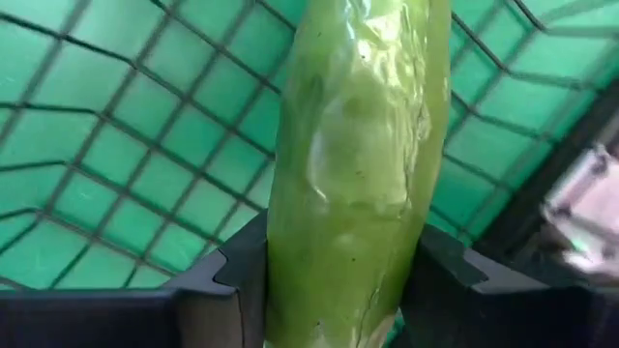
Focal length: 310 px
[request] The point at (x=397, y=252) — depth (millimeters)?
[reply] 72 mm
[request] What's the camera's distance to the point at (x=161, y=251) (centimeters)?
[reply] 17.1 cm
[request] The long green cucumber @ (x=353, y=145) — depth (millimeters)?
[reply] 64 mm
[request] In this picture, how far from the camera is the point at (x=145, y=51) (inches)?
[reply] 5.7 in
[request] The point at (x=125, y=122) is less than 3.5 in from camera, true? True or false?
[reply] false
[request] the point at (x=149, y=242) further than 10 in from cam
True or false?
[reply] false
